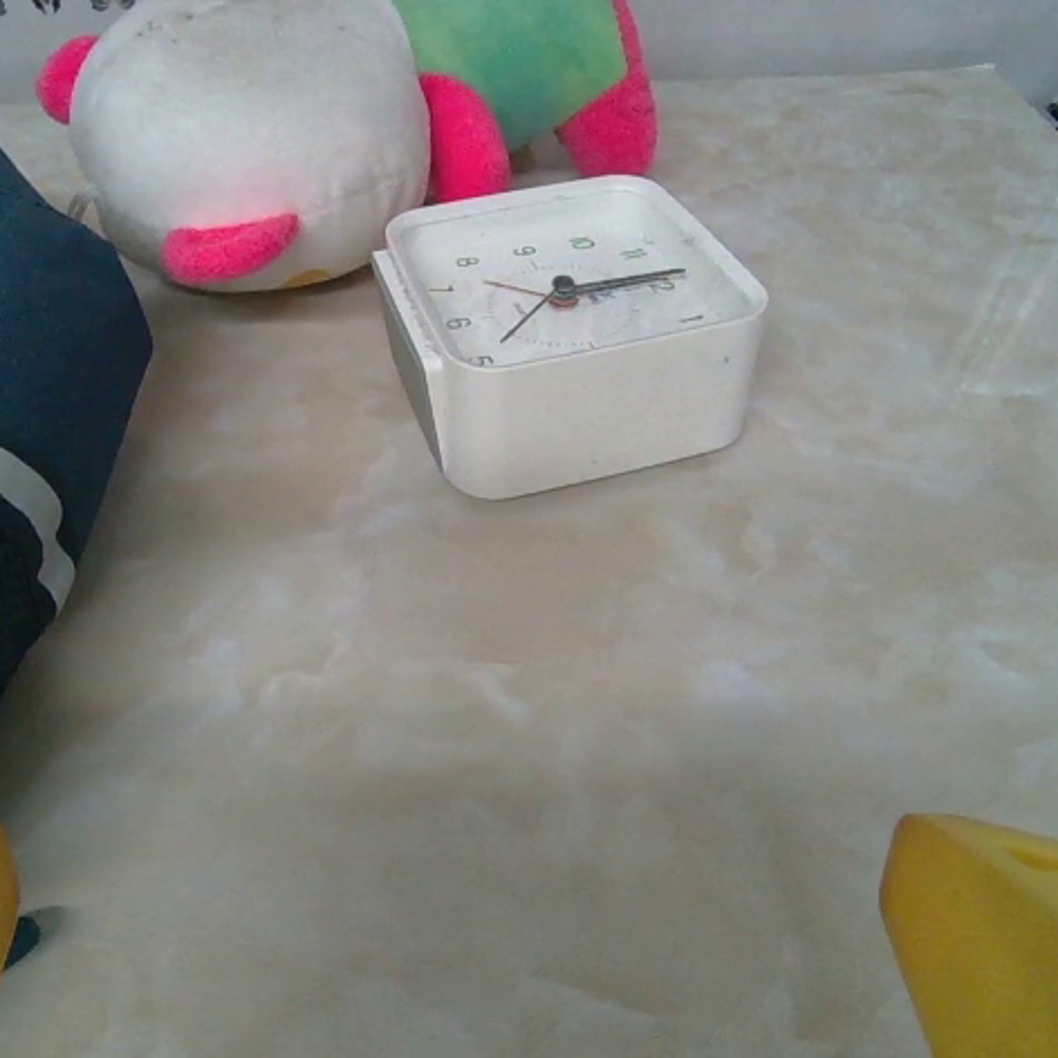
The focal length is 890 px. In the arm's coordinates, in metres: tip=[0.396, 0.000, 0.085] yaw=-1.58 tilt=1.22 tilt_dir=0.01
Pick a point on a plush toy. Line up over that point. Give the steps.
Plush toy: pixel (270, 117)
Where the gripper would land: (472, 1048)
Gap right in the picture ≈ -0.050 m
Gap up in the picture ≈ 0.215 m
Picture right, in the arm's axes = (cos(yaw), sin(yaw)) = (cos(-1.58), sin(-1.58)) = (-0.009, -1.000)
Picture up, in the arm's axes = (-sin(yaw), cos(yaw)) = (1.000, -0.009)
Move = gap right * picture right + gap up * picture up = -0.050 * (-0.009, -1.000) + 0.215 * (1.000, -0.009) = (0.215, 0.048) m
Goal = tip + move = (0.396, 0.000) + (0.215, 0.048) = (0.611, 0.048) m
Length of the move = sqrt(0.215^2 + 0.048^2) = 0.220 m
Lined up before the move (within 0.02 m)? 0.220 >= 0.02, so no
